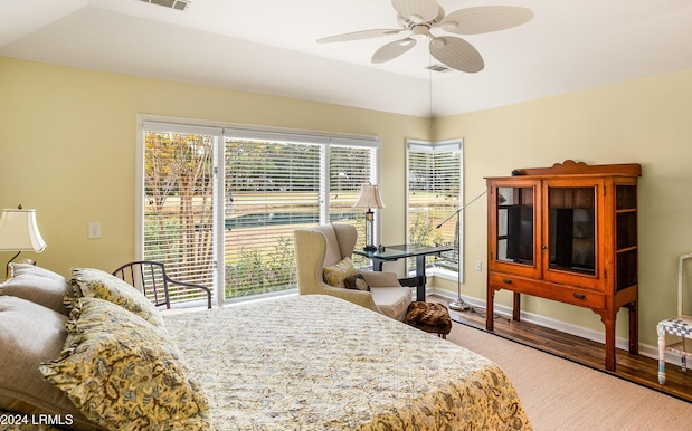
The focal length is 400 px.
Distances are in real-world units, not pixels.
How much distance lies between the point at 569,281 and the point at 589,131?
150 cm

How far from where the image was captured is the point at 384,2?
2720 mm

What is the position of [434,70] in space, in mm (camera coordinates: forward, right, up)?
(4350, 960, 1574)

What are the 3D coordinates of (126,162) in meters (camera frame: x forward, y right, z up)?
(3.39, -1.85, 0.45)

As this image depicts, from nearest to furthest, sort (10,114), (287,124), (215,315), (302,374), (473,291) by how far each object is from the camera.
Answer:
1. (302,374)
2. (215,315)
3. (10,114)
4. (287,124)
5. (473,291)

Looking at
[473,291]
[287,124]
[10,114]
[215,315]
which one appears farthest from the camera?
[473,291]

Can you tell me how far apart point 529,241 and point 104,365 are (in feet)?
12.1

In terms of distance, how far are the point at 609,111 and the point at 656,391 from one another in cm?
240

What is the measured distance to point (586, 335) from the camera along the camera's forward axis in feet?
12.8

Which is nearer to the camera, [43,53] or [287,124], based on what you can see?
[43,53]

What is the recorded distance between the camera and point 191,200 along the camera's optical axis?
3724mm

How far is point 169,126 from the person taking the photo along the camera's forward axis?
3.54m

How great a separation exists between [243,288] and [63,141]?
199cm

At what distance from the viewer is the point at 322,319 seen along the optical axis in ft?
7.45

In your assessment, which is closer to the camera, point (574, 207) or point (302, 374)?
point (302, 374)

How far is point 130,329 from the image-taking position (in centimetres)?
122

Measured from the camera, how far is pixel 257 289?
416cm

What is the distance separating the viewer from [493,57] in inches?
150

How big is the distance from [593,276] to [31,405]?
3690 mm

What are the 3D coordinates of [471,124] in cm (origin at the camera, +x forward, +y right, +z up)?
(499, 156, 114)

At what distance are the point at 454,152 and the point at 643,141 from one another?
2.15 m

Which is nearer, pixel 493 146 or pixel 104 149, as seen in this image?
pixel 104 149

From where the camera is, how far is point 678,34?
2958 mm
